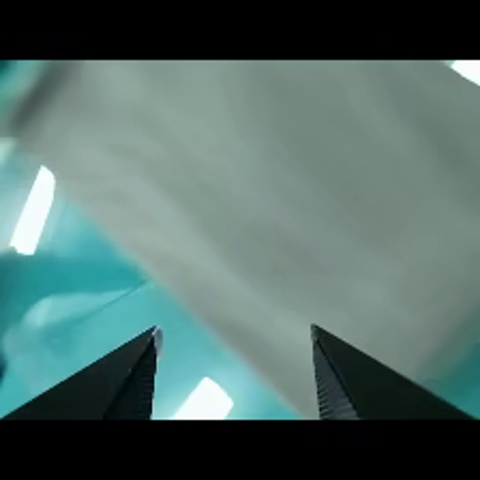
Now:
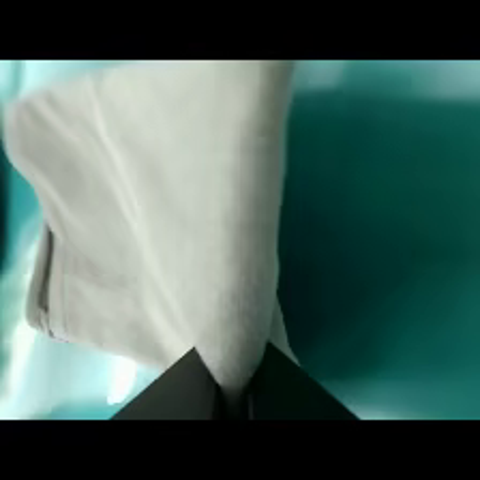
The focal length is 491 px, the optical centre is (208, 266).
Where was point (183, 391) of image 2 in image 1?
on the gripper
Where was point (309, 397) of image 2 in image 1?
on the gripper
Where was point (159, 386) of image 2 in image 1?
on the gripper
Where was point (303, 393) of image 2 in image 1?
on the gripper
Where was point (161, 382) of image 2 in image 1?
on the gripper
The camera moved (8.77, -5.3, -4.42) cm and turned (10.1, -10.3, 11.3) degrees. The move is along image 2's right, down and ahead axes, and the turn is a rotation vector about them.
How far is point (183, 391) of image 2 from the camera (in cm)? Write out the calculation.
Same point in image 1: it moves with the camera, so can't triangulate
Estimated depth: about 11.6 cm
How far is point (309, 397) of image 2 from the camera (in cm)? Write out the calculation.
Same point in image 1: it moves with the camera, so can't triangulate
Estimated depth: about 11.4 cm
